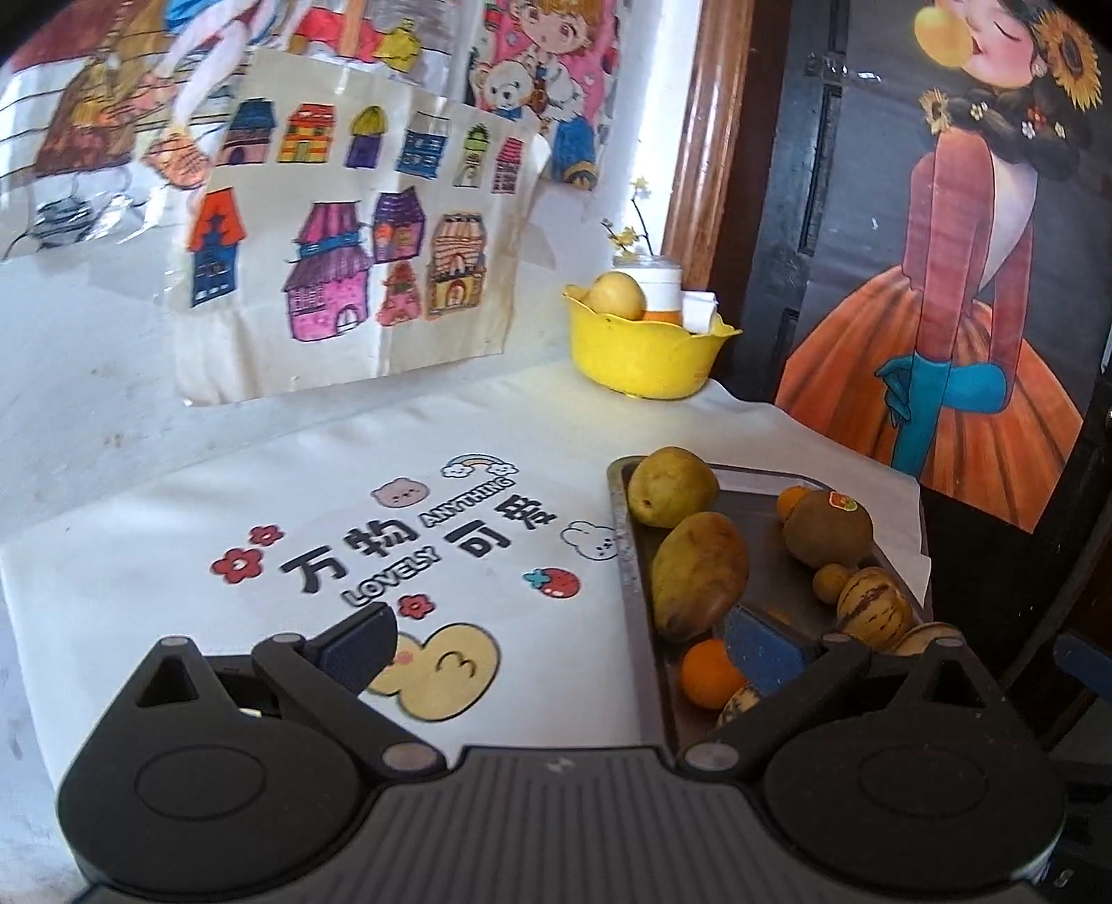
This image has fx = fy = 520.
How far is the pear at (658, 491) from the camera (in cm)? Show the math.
True size ≈ 6.1 cm
Edge pixels: (628, 507), (709, 466)
Size in the image = √((709 - 628)² + (507 - 466)²) = 91 px
Distance from the camera = focal length · true size / size in the image = 520 · 6.1 / 91 = 34.9 cm
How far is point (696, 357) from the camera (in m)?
0.536
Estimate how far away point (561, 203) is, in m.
0.543
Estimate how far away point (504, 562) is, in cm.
29.0
